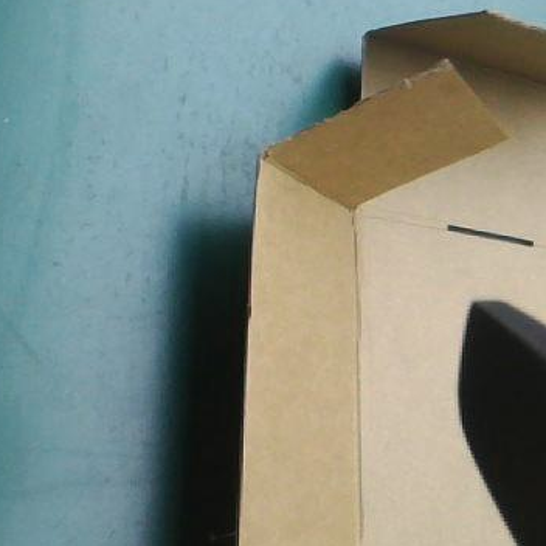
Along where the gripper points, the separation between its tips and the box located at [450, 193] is 30.9 cm.
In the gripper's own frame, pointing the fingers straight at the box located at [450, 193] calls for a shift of 16.3 cm to the right and 10.1 cm down.
